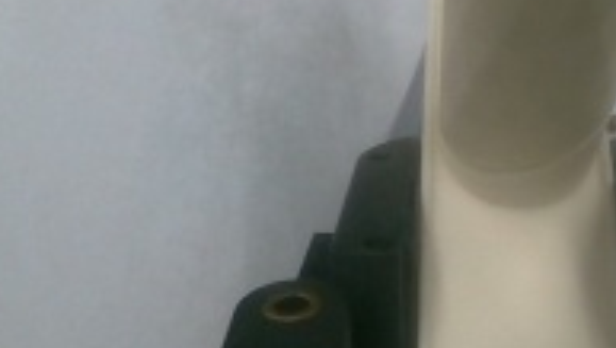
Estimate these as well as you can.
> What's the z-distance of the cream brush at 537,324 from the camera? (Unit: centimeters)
8.0 cm
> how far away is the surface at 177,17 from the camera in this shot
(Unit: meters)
0.235 m
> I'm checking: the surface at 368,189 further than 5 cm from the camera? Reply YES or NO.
YES
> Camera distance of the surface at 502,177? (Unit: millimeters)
94 mm
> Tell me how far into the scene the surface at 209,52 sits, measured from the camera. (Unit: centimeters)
22.5 cm
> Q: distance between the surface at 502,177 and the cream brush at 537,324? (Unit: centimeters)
2.3 cm
